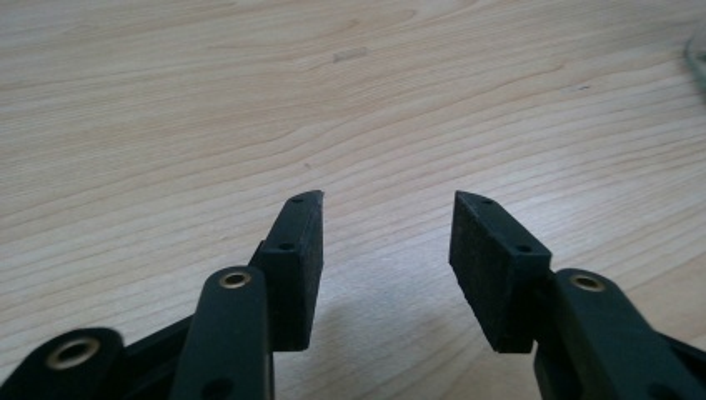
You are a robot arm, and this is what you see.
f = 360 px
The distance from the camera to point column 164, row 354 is 67 millimeters.
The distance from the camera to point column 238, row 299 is 66 millimeters.
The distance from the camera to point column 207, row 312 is 62 millimeters.
